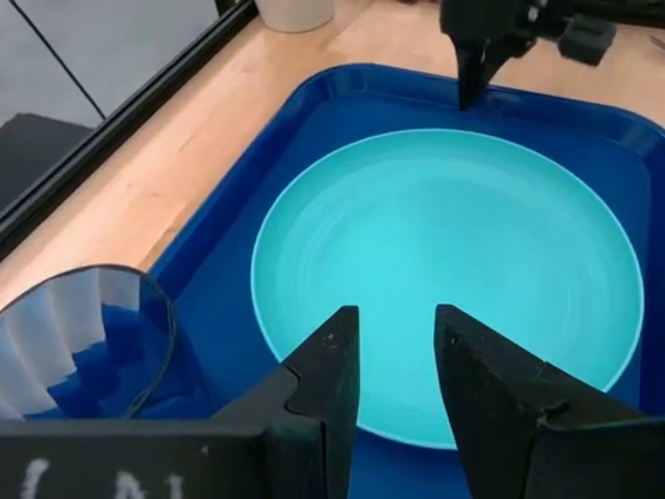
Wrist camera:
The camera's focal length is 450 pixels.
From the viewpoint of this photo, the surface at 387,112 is 0.445 meters away.
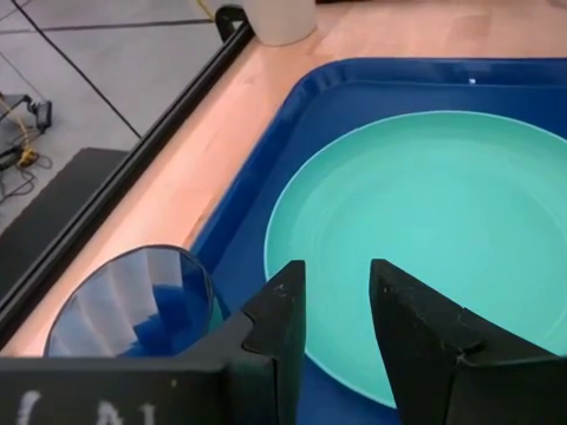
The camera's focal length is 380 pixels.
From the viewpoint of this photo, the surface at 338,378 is 0.221 meters away.
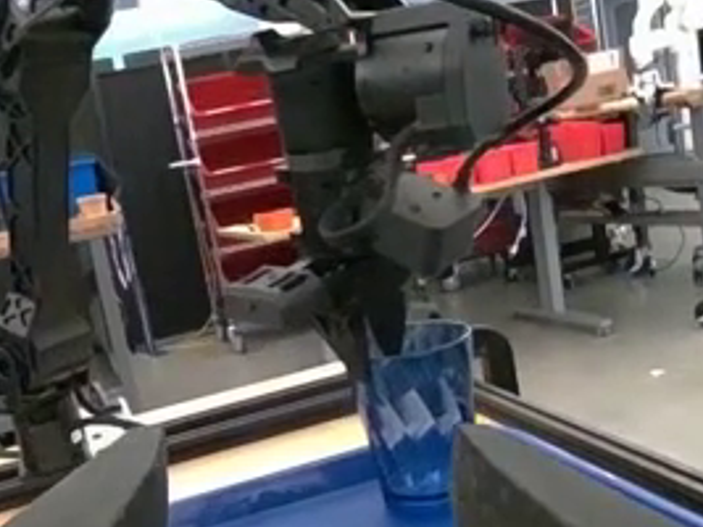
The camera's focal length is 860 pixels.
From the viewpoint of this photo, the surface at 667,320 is 3.821 meters away.
